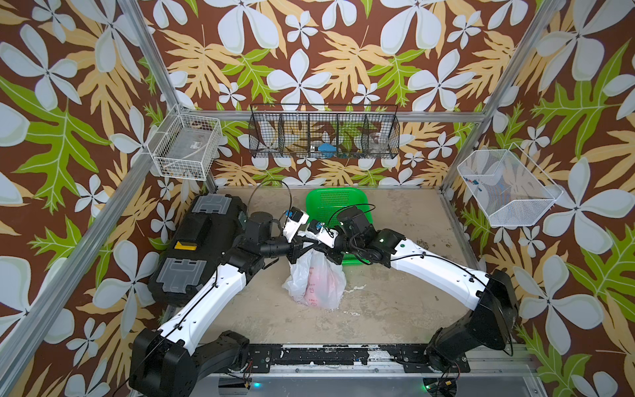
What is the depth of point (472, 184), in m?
0.902
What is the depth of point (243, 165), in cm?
117.5
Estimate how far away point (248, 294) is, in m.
0.888
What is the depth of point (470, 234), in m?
1.072
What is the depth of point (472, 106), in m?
0.933
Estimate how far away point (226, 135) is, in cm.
103.6
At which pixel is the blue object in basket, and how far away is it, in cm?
(327, 149), 96.6 cm
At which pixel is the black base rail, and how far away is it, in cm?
(259, 358), 75.7 cm
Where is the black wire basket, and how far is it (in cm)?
(301, 131), 99.9 cm
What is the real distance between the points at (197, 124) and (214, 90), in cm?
15.1
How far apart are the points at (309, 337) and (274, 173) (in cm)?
75.6
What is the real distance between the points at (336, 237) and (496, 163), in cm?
70.3
